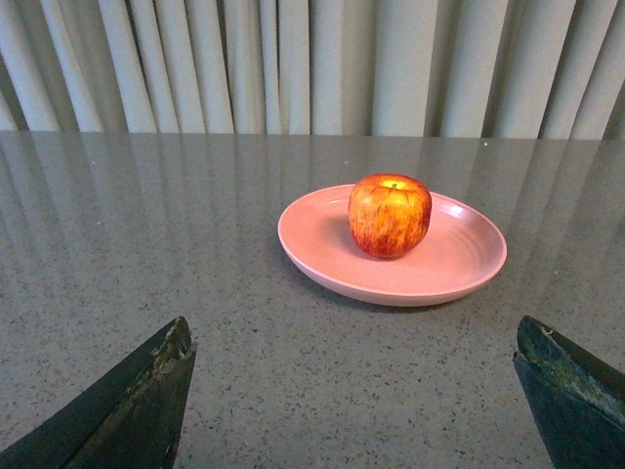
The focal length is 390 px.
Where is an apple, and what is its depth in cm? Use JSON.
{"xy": [390, 216], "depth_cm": 30.2}
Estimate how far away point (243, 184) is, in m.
0.502
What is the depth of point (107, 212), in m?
0.423
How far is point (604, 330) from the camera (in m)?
0.272
